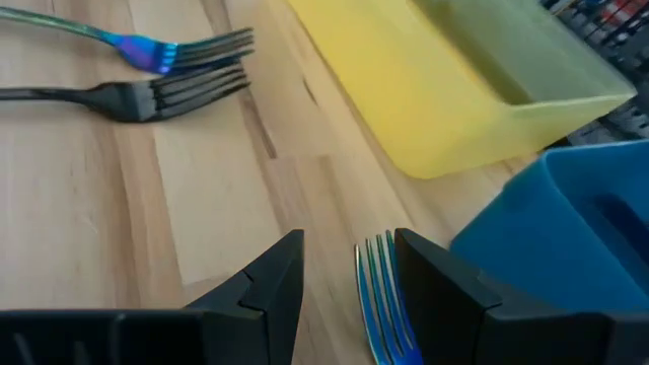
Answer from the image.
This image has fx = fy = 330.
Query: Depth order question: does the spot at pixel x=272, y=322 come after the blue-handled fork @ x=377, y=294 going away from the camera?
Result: no
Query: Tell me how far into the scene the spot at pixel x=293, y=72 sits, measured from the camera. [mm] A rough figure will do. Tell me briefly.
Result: The spot at pixel x=293, y=72 sits about 204 millimetres away.
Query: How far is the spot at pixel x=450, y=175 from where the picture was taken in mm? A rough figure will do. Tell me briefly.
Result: Roughly 206 millimetres.
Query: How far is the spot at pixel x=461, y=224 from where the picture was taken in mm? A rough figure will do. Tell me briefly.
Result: Estimated at 184 millimetres.
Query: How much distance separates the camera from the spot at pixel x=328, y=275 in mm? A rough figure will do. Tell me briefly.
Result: Depth: 137 millimetres.
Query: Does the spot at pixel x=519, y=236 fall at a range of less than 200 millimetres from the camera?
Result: yes
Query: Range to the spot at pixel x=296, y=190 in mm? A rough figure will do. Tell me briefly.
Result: About 155 millimetres from the camera.
